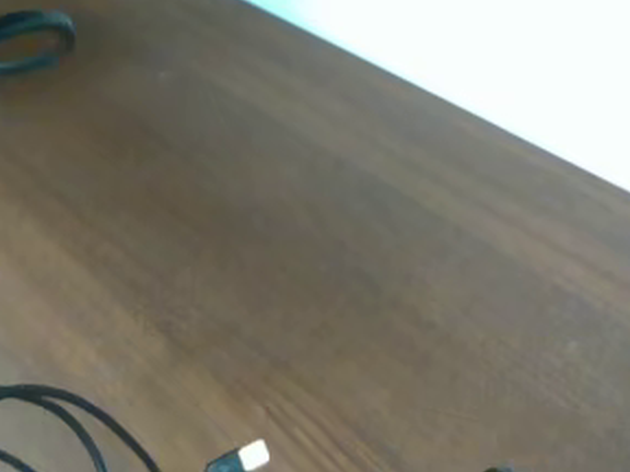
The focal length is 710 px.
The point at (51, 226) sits 66.1 cm from the camera.
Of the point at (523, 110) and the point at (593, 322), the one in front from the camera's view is the point at (593, 322).
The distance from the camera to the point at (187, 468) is 51.7 cm.
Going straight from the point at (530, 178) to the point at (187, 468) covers 44.0 cm.
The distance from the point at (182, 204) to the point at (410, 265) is 22.3 cm.
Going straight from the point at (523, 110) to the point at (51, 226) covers 49.0 cm.
